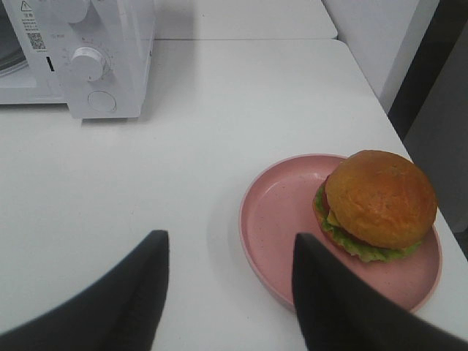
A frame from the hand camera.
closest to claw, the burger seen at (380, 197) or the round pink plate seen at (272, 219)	The burger
